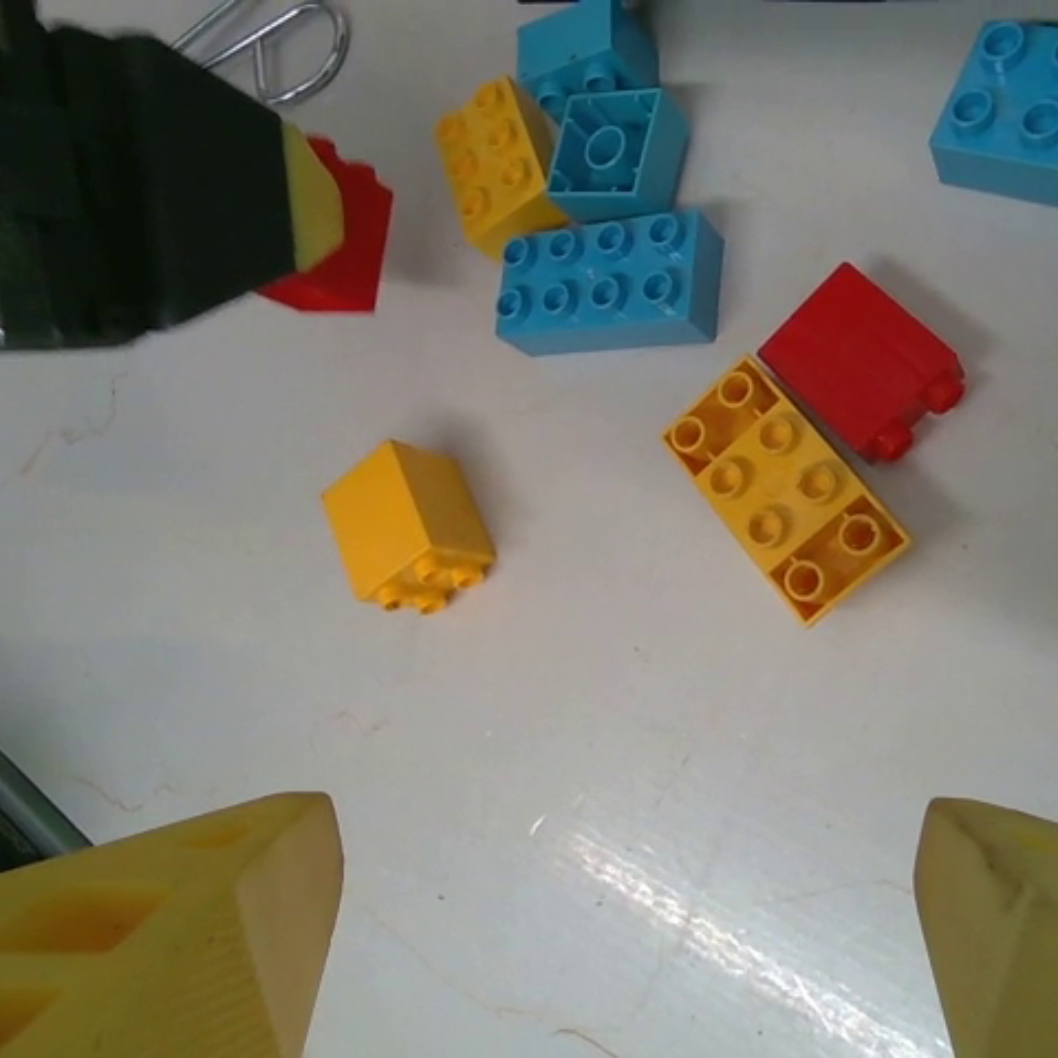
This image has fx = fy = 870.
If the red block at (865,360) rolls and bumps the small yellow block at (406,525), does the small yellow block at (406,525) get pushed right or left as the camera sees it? left
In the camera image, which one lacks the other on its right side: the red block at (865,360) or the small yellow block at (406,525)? the red block
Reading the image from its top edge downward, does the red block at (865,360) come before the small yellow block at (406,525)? yes
